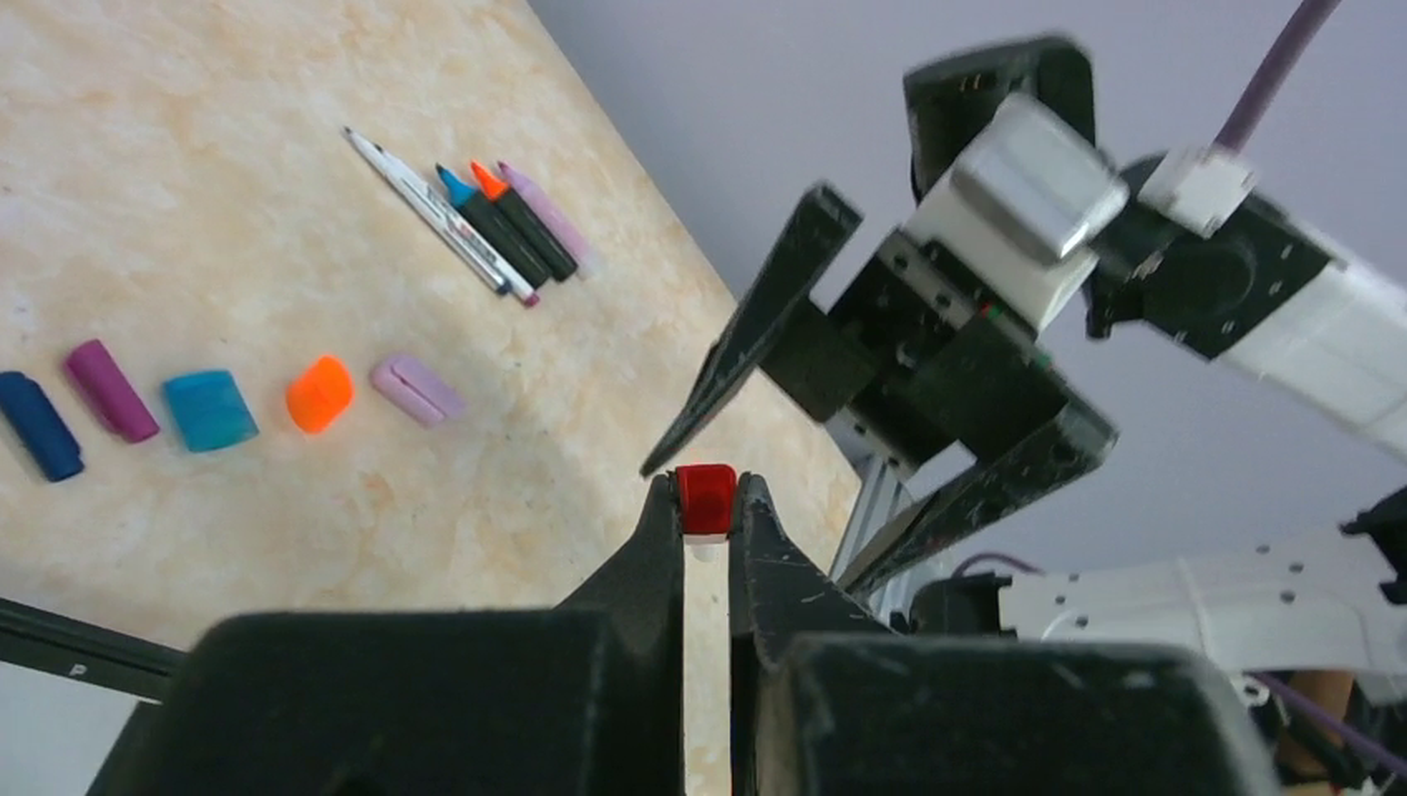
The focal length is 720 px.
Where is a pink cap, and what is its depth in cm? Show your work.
Position in the image: (407, 382)
Edge pixels: (382, 361), (449, 419)
Span in the image = √((449 − 382)² + (419 − 361)²) = 89 px
Real span ≈ 4.4 cm
Depth = focal length × real span ÷ span in the image = 720 × 4.4 ÷ 89 = 35.6 cm
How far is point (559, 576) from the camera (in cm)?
40.5
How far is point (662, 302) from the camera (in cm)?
60.7
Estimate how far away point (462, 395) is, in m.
0.407
